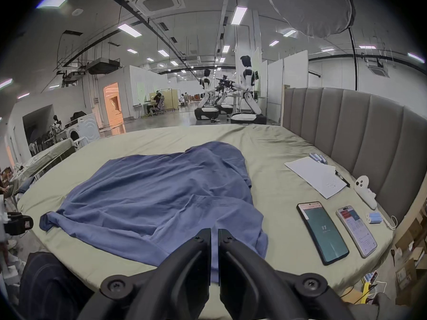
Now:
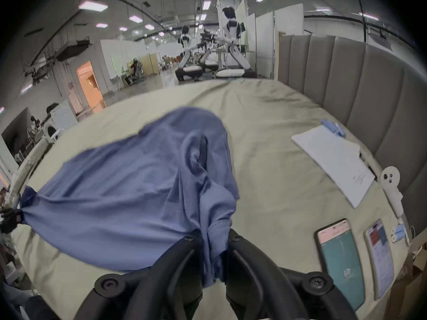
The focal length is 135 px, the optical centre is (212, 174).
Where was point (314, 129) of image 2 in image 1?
[301, 158]
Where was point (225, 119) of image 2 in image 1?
[243, 151]
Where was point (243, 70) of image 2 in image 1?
[254, 115]
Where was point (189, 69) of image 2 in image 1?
[207, 110]
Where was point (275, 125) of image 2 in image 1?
[275, 157]
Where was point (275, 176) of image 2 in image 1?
[273, 181]
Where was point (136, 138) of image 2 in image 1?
[184, 154]
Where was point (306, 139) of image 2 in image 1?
[295, 164]
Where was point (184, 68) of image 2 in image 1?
[203, 108]
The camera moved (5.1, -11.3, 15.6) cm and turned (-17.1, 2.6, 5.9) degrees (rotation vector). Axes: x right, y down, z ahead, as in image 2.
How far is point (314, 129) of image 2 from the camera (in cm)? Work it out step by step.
In image 1: (301, 158)
Lens distortion: too large to triangulate
Depth ≈ 29.5 cm
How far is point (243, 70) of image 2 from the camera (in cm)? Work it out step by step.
In image 1: (254, 115)
Lens distortion: too large to triangulate
Depth ≈ 181.8 cm
